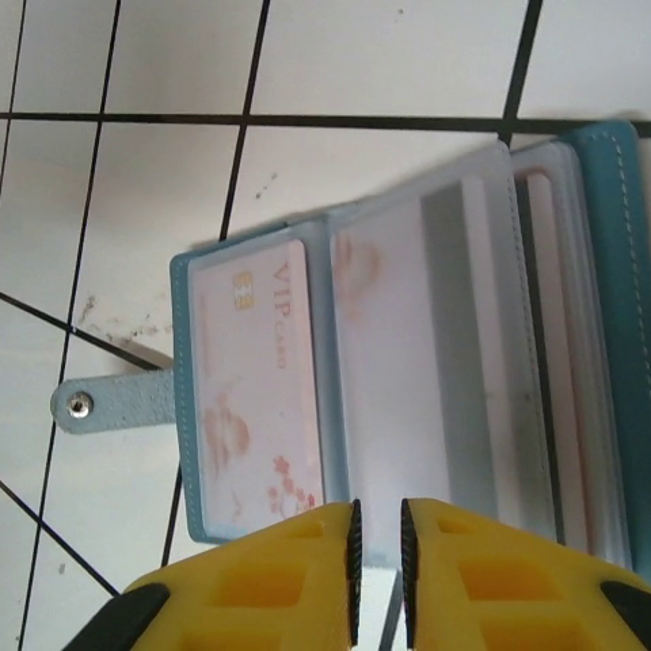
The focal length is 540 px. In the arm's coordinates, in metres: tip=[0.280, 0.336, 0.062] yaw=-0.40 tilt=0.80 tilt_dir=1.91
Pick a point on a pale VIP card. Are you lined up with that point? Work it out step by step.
Pale VIP card: at (255, 380)
Going straight down, the gripper lands at: (472, 492)
Offset right in the image: about -0.072 m
Offset up in the image: about 0.027 m
Image right, in the arm's axes = (cos(yaw), sin(yaw)) = (cos(-0.40), sin(-0.40)) = (0.921, -0.389)
Image up, in the arm's axes = (-sin(yaw), cos(yaw)) = (0.389, 0.921)
Move = offset right * image right + offset up * image up = -0.072 * (0.921, -0.389) + 0.027 * (0.389, 0.921) = (-0.056, 0.053) m
Goal = tip + move = (0.280, 0.336) + (-0.056, 0.053) = (0.224, 0.389) m
Length of the move = sqrt((-0.056)^2 + 0.053^2) = 0.077 m
Lined up (within 0.02 m)? 0.077 >= 0.02, so no
